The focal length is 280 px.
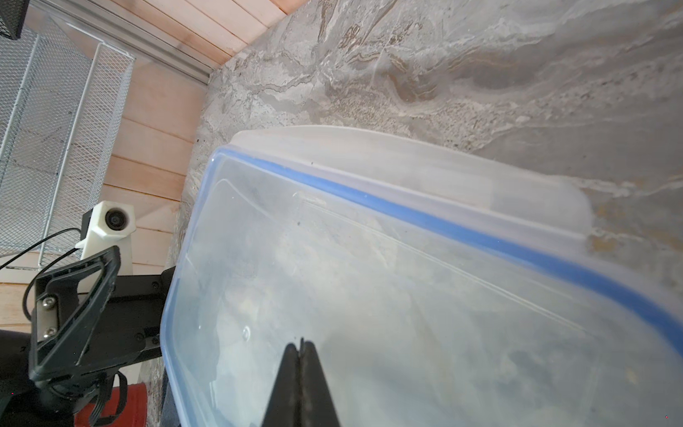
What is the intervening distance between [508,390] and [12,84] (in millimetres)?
607

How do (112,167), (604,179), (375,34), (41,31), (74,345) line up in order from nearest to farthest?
(604,179), (74,345), (375,34), (41,31), (112,167)

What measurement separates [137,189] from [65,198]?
0.438 feet

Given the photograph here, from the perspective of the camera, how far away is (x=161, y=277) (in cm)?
22.7

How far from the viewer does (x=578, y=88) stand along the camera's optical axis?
0.459 ft

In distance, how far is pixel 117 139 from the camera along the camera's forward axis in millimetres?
468

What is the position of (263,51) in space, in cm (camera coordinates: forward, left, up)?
(37.9, 11.3, 21.8)

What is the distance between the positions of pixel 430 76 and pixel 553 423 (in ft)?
0.57

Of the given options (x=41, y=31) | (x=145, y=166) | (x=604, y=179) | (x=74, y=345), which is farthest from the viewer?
(x=145, y=166)

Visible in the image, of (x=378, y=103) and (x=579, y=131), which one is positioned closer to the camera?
(x=579, y=131)

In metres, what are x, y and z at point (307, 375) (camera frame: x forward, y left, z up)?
(0.077, 0.010, -0.041)

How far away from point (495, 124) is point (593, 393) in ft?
0.37

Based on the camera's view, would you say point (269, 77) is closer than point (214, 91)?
Yes

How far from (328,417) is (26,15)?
1.754 ft

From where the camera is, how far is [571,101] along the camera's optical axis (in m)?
0.14

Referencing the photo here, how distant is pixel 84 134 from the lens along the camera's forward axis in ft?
1.24

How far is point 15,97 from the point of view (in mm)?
322

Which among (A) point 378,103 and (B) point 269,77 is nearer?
(A) point 378,103

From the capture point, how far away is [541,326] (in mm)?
136

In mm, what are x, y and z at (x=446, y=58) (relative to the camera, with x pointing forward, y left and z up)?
(185, -65, 92)

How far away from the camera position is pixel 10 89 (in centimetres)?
31.7

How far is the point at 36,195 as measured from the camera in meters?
0.35

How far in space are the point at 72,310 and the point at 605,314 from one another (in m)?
0.28
